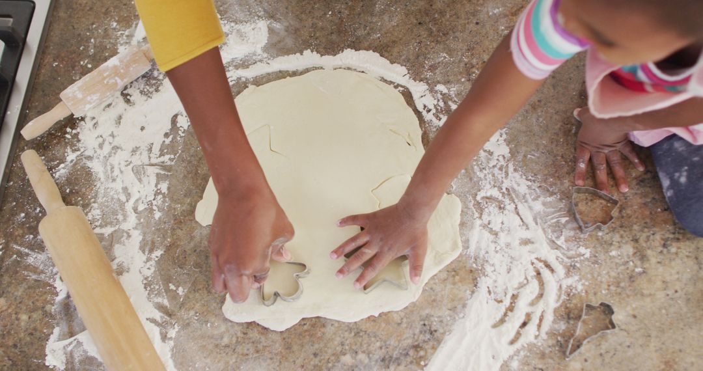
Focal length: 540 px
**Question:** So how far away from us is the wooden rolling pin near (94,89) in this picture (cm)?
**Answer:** About 70 cm from the camera.

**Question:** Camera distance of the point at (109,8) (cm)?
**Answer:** Roughly 77 cm from the viewpoint.

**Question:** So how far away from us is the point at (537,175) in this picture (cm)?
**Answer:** Roughly 68 cm.

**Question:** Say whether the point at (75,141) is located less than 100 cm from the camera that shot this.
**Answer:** yes

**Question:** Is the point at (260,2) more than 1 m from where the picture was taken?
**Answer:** no

